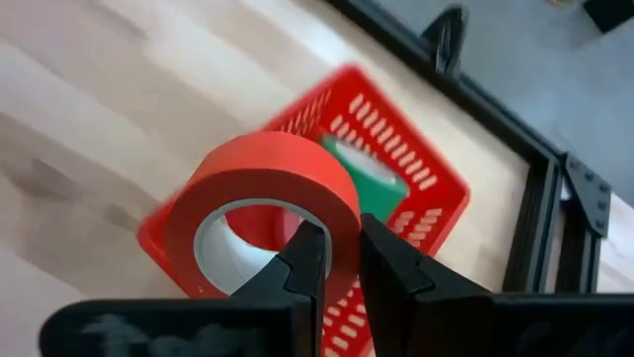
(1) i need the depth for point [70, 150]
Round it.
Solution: about 0.18 metres
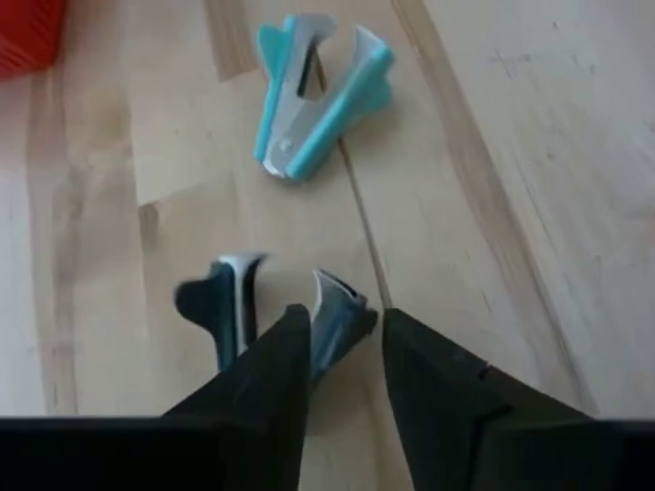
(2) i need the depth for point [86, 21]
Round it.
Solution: about 0.22 metres
